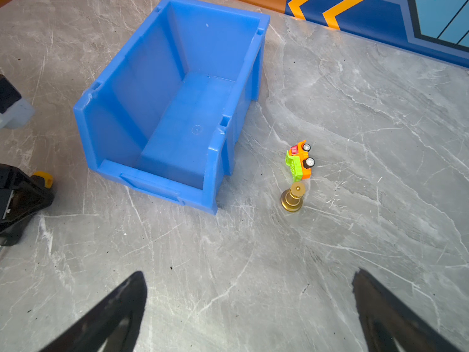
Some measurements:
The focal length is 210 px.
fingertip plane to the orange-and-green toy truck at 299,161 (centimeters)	19.2
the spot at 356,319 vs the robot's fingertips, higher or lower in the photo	lower
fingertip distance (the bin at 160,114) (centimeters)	30.4
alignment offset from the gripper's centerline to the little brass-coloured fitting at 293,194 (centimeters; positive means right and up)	5.2, -5.5
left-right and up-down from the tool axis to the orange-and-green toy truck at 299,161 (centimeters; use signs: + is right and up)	6.9, -4.1
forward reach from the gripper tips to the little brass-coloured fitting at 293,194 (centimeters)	14.1
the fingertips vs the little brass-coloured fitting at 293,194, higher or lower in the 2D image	lower
